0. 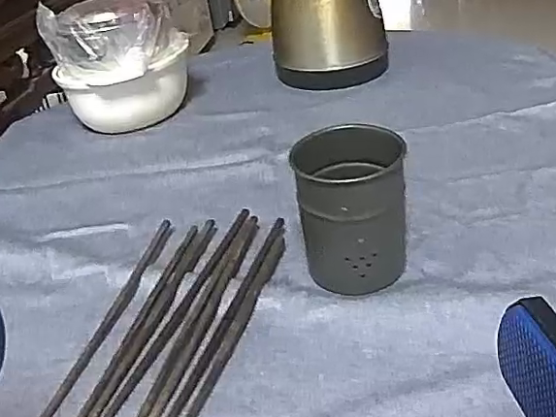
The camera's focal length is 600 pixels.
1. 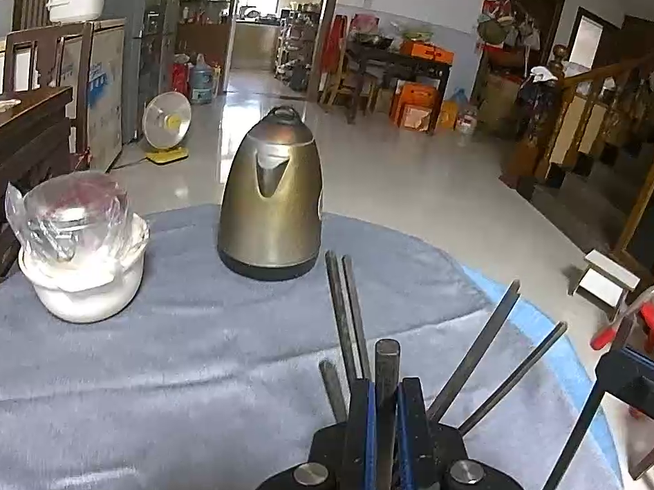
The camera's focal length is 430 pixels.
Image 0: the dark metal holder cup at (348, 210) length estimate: 12.6 centimeters
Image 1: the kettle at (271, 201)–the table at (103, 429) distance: 34.8 centimeters
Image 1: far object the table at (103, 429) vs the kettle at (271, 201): The kettle
